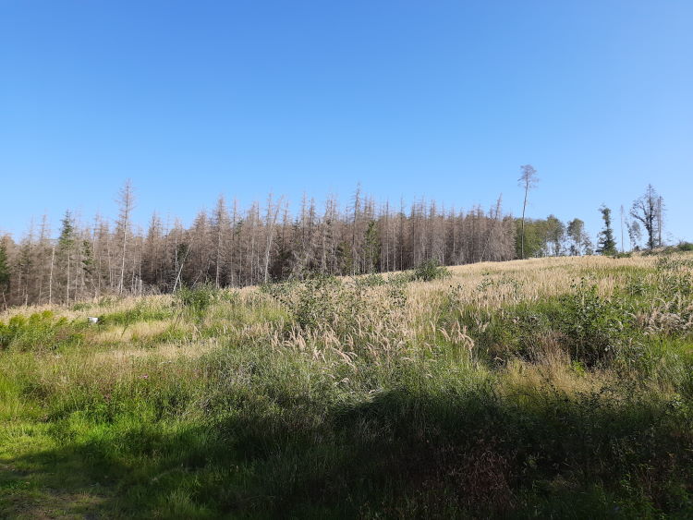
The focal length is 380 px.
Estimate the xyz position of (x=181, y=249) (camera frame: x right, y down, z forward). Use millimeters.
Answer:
(-26207, -1615, 59969)

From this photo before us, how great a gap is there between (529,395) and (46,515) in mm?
4790

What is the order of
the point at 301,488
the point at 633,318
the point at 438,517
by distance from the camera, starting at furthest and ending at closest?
the point at 633,318, the point at 301,488, the point at 438,517

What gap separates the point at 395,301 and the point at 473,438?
5371 millimetres

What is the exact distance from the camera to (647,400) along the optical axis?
3947 mm

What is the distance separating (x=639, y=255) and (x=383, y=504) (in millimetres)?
34296

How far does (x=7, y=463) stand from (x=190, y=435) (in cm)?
177

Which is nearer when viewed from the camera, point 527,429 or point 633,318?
point 527,429

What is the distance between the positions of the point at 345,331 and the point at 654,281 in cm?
857

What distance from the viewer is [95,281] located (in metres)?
58.5

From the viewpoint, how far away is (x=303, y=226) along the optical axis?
6694 centimetres

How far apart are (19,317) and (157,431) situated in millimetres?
7806

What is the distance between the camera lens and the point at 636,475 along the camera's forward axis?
280 cm

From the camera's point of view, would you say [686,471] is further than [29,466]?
No

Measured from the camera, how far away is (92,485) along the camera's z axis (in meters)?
3.58

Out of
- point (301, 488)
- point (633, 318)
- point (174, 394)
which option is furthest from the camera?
point (633, 318)

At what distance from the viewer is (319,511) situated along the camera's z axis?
2965 millimetres

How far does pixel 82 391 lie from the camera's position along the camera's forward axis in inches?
219

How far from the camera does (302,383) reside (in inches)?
201

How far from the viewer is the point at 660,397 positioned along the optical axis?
4004 mm

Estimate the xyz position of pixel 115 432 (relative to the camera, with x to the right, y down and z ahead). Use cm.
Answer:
(-273, 205, 448)

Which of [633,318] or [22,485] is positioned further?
[633,318]

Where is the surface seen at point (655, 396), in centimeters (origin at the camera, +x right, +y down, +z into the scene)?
(332, 147, 405)
